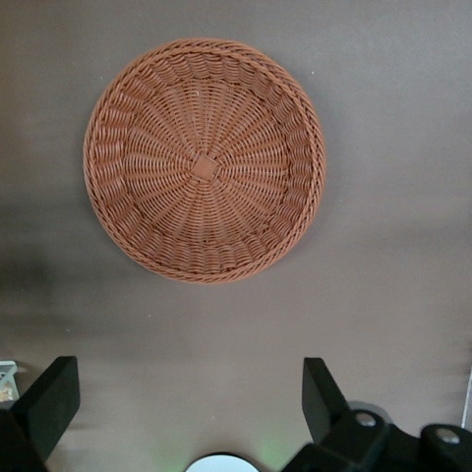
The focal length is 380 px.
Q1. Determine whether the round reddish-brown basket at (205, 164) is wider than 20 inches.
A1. No.

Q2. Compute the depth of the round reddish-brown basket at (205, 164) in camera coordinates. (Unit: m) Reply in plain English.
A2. Measured from the camera, the round reddish-brown basket at (205, 164) is 0.501 metres away.

